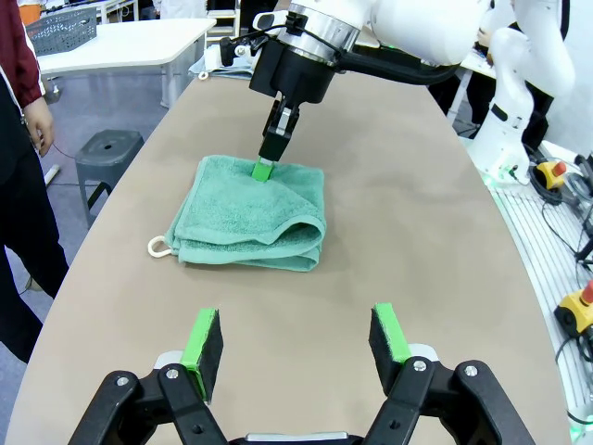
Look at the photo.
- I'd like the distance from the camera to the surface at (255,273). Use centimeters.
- Around 36.1 cm.
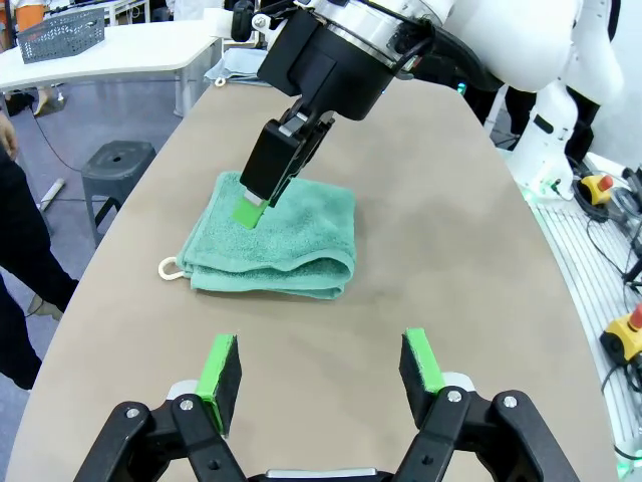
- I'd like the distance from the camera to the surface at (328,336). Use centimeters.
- Around 33.6 cm.
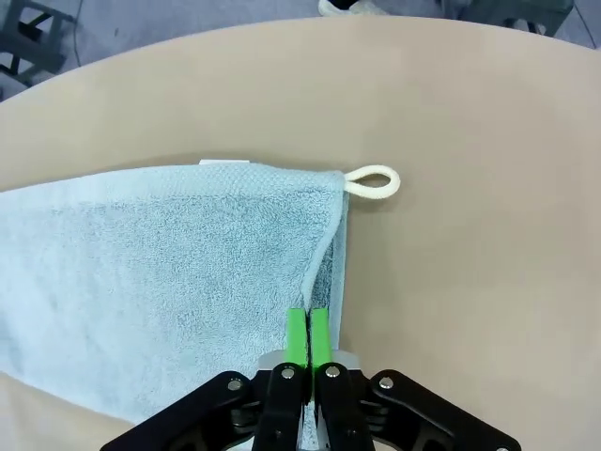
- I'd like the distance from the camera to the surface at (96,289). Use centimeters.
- Around 20.9 cm.
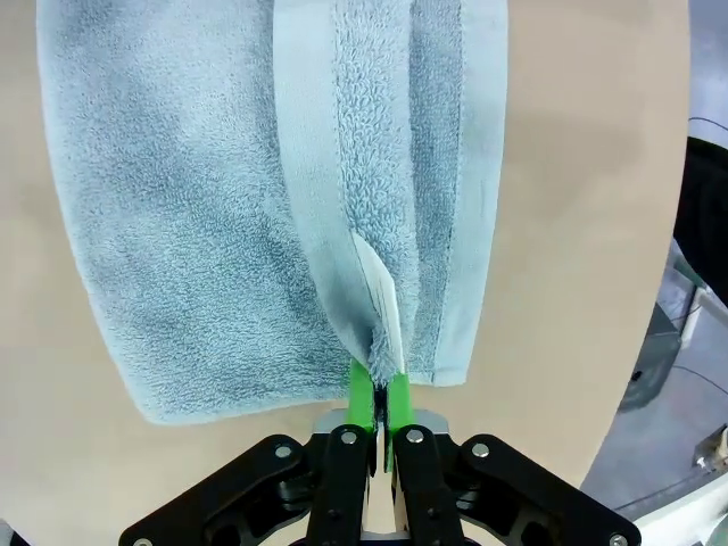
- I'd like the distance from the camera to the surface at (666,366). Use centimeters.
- Around 86.6 cm.
